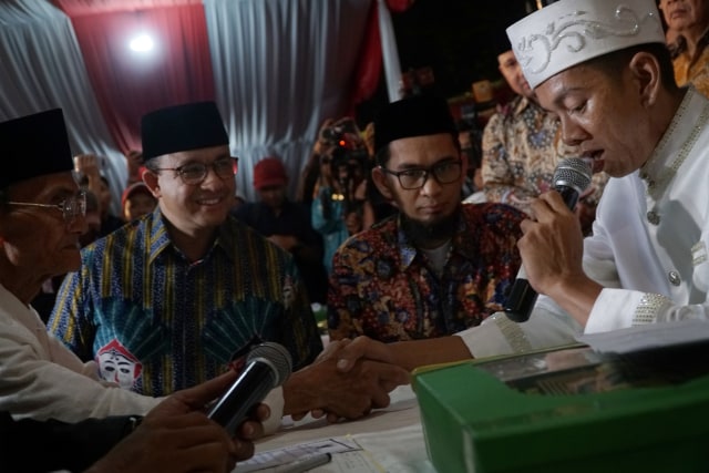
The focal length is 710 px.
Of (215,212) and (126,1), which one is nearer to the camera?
(215,212)

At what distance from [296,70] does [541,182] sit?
12.9 ft

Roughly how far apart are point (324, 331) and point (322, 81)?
423 centimetres

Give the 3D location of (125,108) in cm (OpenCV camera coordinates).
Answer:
(-226, -127, 702)

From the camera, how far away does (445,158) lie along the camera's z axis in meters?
2.60

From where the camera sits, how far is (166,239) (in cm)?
270

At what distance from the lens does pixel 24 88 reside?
629 centimetres

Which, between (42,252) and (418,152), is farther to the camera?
(418,152)

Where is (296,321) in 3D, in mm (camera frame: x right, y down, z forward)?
(-223, 327, 2719)

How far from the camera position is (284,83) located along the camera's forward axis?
7129 millimetres

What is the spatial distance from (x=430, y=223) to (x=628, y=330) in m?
1.59

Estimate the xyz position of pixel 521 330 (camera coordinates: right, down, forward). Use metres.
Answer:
(0.46, 0.26, 1.94)

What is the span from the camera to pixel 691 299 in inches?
67.4

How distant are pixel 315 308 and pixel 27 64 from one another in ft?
13.0

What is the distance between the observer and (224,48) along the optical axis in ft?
22.3

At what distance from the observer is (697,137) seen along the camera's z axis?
171 centimetres

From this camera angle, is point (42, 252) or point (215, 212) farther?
point (215, 212)

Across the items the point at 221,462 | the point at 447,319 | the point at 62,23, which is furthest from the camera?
the point at 62,23

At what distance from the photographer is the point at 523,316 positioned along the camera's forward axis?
1.58 m

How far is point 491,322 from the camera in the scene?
6.49ft

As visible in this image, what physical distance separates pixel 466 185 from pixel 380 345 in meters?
3.16

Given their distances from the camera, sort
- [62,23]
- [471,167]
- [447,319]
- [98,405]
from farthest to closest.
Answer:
[62,23], [471,167], [447,319], [98,405]

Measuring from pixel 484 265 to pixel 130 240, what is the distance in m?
1.36
